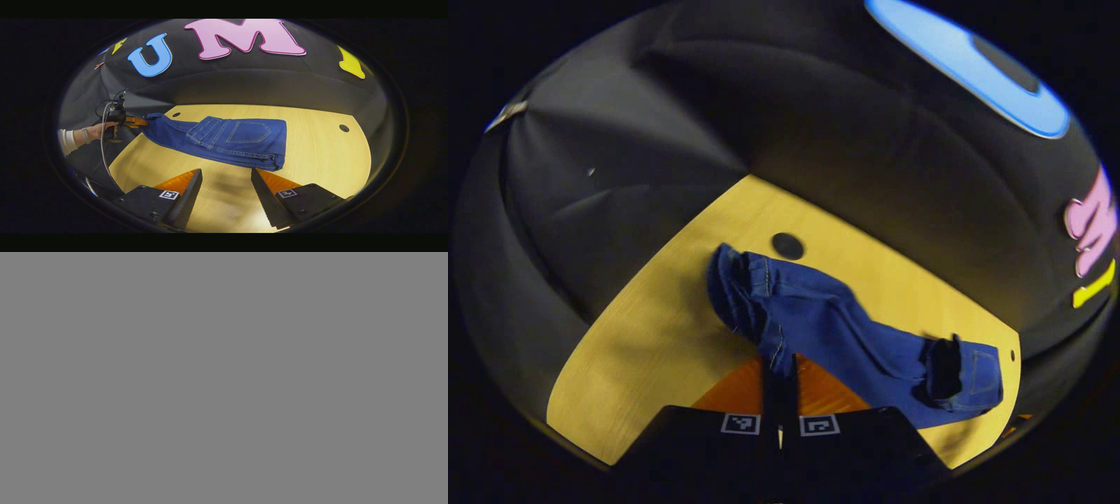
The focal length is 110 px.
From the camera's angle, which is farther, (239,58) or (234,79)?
(234,79)

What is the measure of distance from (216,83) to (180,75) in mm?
175

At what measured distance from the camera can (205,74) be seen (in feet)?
1.153

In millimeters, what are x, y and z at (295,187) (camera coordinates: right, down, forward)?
(74, 62, 75)

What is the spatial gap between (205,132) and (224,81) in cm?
24.1

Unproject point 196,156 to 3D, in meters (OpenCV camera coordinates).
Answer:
(-0.083, 0.076, 0.308)

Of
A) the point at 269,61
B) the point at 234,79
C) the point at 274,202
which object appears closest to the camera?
the point at 274,202

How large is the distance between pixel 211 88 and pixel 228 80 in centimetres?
10.0

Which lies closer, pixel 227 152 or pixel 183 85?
pixel 227 152

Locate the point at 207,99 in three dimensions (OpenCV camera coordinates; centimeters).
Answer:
(-9.0, -20.4, 52.1)

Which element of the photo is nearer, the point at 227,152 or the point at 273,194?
the point at 273,194

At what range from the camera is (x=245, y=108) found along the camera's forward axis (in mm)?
457

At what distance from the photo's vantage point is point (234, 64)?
28.1cm

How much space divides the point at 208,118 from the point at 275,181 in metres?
0.350

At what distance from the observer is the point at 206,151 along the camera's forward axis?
31.4cm

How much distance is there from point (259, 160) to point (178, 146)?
0.888ft

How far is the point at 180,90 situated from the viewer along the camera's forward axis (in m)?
0.471

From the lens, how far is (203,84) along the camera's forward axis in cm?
41.4

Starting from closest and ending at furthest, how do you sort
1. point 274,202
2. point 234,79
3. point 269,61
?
point 274,202, point 269,61, point 234,79

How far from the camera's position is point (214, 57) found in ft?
0.843

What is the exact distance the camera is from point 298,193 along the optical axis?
58 mm

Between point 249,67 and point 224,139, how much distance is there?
0.294 metres

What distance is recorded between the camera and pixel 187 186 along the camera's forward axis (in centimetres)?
9.4
